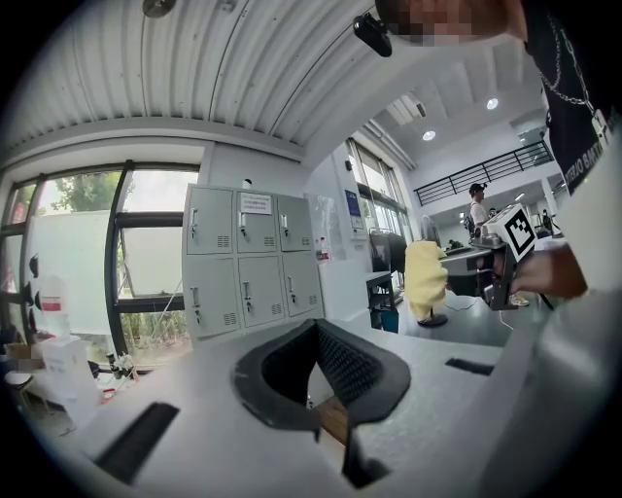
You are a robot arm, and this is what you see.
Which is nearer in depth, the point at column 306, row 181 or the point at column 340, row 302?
Closer: the point at column 340, row 302
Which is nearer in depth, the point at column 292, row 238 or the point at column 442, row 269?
Closer: the point at column 442, row 269
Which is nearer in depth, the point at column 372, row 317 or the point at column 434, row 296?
Closer: the point at column 434, row 296
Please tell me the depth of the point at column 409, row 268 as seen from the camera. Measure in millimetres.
198mm or so.
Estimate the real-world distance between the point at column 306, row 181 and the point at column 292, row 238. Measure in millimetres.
Approximately 1185mm.
